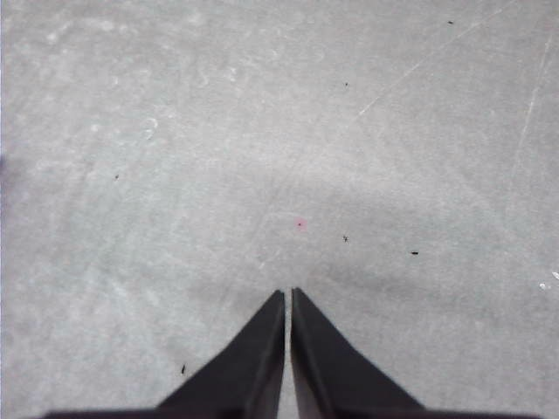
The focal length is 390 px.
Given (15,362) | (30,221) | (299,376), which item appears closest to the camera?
(299,376)

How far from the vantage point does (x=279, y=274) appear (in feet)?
0.97

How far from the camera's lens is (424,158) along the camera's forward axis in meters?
0.33

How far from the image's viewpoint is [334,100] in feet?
1.17

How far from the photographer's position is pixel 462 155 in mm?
332

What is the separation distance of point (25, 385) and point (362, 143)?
30.7cm

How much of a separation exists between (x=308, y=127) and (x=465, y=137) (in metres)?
0.13

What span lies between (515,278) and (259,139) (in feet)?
0.74

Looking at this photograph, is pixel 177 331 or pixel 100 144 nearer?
pixel 177 331

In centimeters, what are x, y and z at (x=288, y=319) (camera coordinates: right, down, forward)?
(0.1, 6.6, 23.5)

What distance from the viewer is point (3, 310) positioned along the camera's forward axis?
287mm

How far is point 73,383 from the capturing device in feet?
0.88

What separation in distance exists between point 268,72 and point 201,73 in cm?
6.3

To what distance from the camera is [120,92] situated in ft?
1.20

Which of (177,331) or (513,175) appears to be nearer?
(177,331)

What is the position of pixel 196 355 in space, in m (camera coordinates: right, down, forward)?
(-0.062, 0.102, 0.273)

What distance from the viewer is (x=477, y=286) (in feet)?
0.94

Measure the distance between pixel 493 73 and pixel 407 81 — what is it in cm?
8.0

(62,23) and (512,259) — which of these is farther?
(62,23)

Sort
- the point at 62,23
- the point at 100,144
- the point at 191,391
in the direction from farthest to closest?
the point at 62,23 → the point at 100,144 → the point at 191,391

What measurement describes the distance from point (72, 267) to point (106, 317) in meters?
0.05

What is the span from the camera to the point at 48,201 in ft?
1.05

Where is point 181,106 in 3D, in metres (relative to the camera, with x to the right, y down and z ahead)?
(-0.096, -0.093, 0.358)
